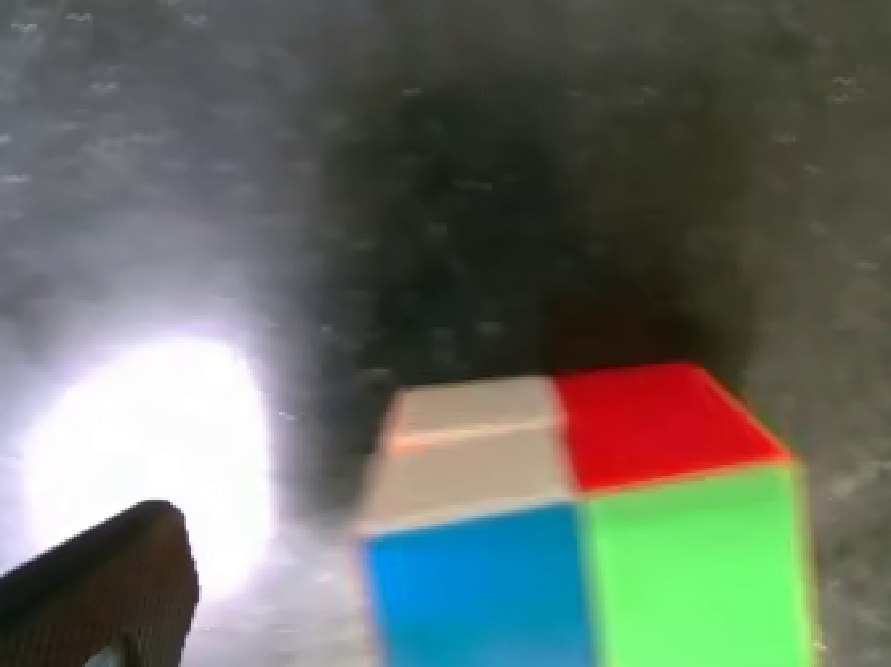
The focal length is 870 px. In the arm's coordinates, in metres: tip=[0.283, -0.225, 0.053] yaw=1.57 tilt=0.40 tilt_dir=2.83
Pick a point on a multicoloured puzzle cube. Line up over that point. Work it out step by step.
Multicoloured puzzle cube: at (591, 556)
Where the gripper would land: (571, 513)
Gap right in the image ≈ 0.002 m
Gap up in the image ≈ -0.006 m
Image right, in the arm's axes = (cos(yaw), sin(yaw)) = (cos(1.57), sin(1.57)) = (0.001, 1.000)
Image up, in the arm's axes = (-sin(yaw), cos(yaw)) = (-1.000, 0.001)
Move = gap right × image right + gap up × image up = 0.002 × (0.001, 1.000) + (-0.006) × (-1.000, 0.001) = (0.006, 0.002) m
Goal = tip + move = (0.283, -0.225) + (0.006, 0.002) = (0.289, -0.223) m
Distance to move = √(0.006² + 0.002²) = 0.006 m
Lined up already (within 0.02 m)? 0.006 < 0.02, so yes
